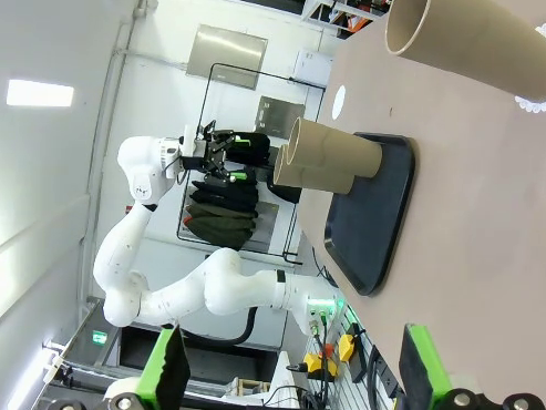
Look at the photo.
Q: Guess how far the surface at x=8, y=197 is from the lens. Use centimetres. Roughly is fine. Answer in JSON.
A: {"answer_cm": 248}
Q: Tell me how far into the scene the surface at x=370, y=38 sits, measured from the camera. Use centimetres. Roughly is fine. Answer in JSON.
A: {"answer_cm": 90}
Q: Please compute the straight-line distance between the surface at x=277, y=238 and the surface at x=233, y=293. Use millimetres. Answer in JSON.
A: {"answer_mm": 3619}
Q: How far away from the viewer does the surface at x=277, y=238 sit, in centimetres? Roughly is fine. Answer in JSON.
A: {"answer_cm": 467}
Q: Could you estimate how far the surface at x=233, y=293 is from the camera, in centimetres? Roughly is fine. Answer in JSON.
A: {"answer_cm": 106}
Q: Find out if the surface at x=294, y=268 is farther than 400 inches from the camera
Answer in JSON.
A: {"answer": false}
